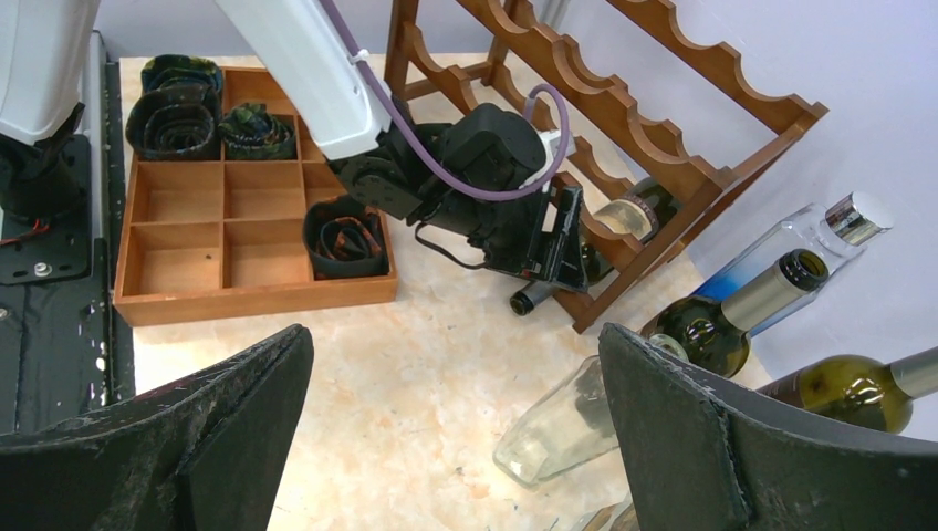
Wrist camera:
Which direction should the gripper move sideways to give the wine rack near x=705, y=185 a wide berth?
left

Looking at this image, would you say the labelled bottle near x=832, y=231 sits more than 9.4 in from the gripper's fingertips in a direct line? (Y/N)
Y

Say the robot moves its gripper 5.2 in forward in the direction it's pointing. Would the fingertips end up past where they'd be level with the wine rack near x=705, y=185? (Y/N)
N

